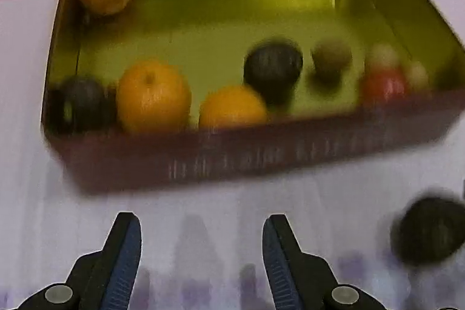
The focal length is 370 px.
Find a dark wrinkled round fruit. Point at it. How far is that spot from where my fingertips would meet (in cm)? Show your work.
Where the fingertips would meet: pixel (198, 223), depth ≈ 13.1 cm
Dark wrinkled round fruit: pixel (273, 67), depth ≈ 20.9 cm
Forward = object depth − fingertip depth = 20.9 − 13.1 = 7.8 cm
Right of the fingertips ≈ 4.3 cm
Down from the fingertips ≈ -6.8 cm
Total distance = √(forward² + right² + down²) = √(7.8² + 4.3² + (-6.8)²) = 11.2 cm
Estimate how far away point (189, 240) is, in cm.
17.7
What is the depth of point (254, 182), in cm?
19.3
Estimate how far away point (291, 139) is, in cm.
16.8
